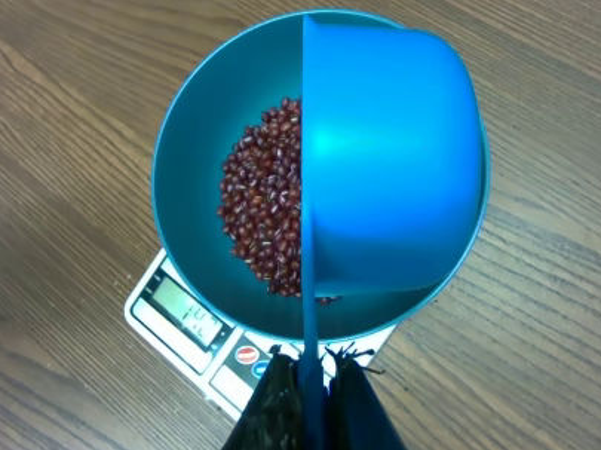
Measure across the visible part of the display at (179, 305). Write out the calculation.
Actual size ≈ 5.2 cm
Endpoints: (158, 287), (215, 336)
Apparent size = √((215 − 158)² + (336 − 287)²) = 75 px
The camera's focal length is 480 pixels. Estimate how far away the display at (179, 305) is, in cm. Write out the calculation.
Distance = focal length × actual size ÷ apparent size = 480 × 5.2 ÷ 75 = 33.3 cm
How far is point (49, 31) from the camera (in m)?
0.40
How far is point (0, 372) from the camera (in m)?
0.35
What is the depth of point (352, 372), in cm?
8.3
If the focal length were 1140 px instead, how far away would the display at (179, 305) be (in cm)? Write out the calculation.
Distance = focal length × actual size ÷ apparent size = 1140 × 5.2 ÷ 75 = 79.0 cm
